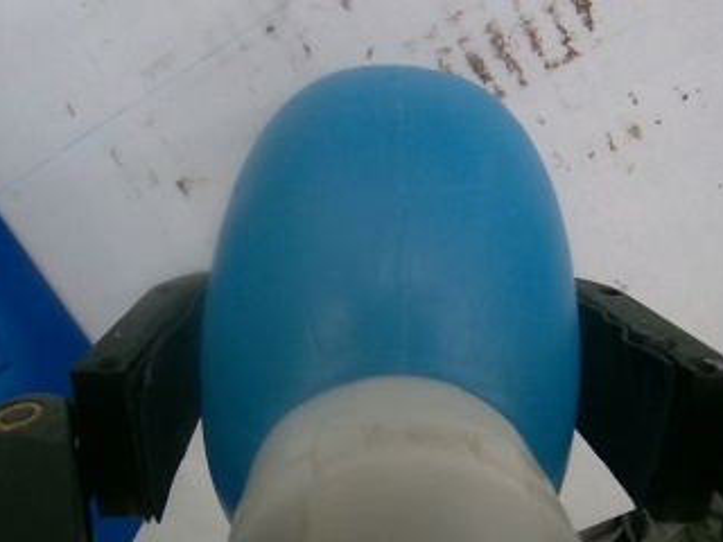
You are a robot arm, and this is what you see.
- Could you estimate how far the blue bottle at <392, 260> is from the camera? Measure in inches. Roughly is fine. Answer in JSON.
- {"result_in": 3}
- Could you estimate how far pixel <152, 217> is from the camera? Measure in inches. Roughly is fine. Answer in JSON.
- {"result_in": 9}
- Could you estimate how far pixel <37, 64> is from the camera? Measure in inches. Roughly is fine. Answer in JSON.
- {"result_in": 8}
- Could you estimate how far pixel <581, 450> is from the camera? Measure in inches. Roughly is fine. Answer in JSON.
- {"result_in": 10}
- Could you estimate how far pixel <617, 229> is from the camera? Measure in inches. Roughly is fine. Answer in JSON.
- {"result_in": 9}
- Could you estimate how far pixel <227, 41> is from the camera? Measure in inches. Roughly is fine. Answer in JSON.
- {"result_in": 8}
